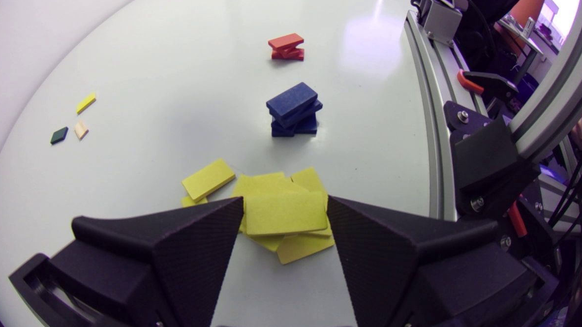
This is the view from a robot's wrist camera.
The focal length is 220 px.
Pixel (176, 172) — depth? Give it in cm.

18.7 cm

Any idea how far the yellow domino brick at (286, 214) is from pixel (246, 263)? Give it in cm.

6.0 cm

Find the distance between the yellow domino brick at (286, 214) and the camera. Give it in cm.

12.9 cm

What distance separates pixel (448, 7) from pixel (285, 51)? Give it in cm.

27.8 cm

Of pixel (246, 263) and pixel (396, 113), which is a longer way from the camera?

Pixel (396, 113)

